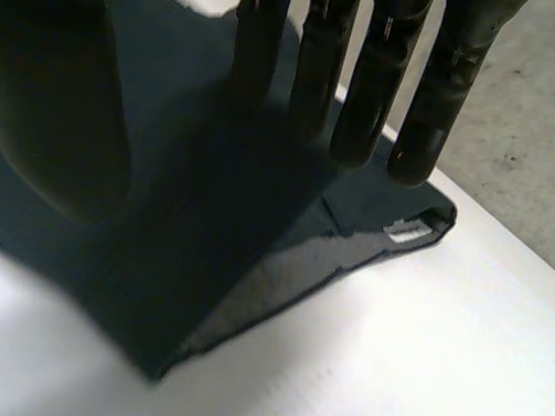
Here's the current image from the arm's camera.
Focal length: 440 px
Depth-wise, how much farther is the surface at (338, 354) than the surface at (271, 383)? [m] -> 0.034m
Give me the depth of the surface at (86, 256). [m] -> 0.172m
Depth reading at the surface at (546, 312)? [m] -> 0.437m
